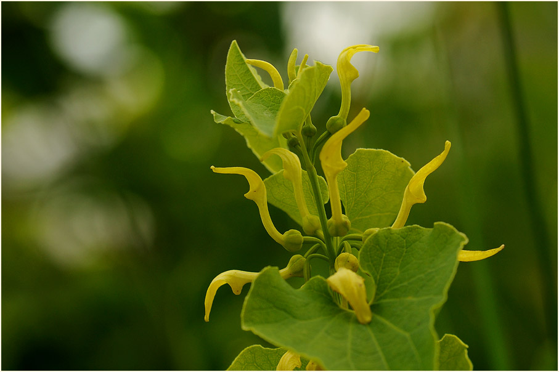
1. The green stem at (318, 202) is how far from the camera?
I'd estimate 5.5 in.
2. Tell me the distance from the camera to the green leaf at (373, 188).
I'd estimate 6.4 in.
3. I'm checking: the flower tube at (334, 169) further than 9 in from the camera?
no
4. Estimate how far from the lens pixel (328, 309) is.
Estimated at 5.0 in.
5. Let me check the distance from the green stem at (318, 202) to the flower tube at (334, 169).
They're about 0.3 in apart.
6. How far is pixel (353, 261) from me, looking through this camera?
That's 5.4 in.
